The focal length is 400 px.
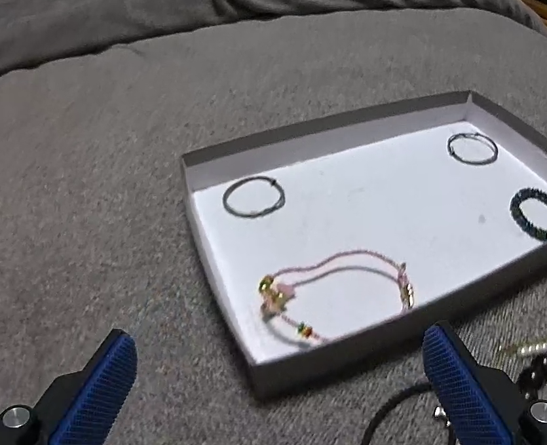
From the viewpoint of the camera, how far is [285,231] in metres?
0.281

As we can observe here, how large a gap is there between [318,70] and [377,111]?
182 millimetres

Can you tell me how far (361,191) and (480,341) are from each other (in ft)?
0.495

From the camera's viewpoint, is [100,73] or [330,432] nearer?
[330,432]

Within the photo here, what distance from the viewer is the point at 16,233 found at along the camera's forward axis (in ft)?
1.003

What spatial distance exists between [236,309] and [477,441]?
17.3 cm

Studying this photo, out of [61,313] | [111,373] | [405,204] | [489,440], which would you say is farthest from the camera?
[405,204]

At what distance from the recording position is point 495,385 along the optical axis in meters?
0.078

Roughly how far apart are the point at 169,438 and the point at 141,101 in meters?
0.407

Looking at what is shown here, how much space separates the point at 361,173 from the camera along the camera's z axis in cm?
32.3

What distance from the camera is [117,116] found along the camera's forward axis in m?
0.445

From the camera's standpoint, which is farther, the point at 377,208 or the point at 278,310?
the point at 377,208

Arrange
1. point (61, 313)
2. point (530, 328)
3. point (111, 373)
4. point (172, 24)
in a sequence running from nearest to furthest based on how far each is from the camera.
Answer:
1. point (111, 373)
2. point (530, 328)
3. point (61, 313)
4. point (172, 24)

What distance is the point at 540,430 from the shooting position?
0.061 metres

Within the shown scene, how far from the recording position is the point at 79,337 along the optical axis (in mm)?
227

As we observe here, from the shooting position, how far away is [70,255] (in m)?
0.282

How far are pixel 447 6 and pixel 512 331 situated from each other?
31.54 inches

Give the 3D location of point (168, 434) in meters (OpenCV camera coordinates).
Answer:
(-0.053, 0.105, 0.177)

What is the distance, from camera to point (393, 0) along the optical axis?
72.1cm

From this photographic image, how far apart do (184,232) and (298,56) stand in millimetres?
359

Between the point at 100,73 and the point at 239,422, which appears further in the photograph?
the point at 100,73

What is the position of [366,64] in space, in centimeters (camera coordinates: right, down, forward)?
(12.4, -21.2, 50.4)

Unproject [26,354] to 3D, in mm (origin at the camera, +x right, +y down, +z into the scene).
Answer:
(-161, 86, 218)
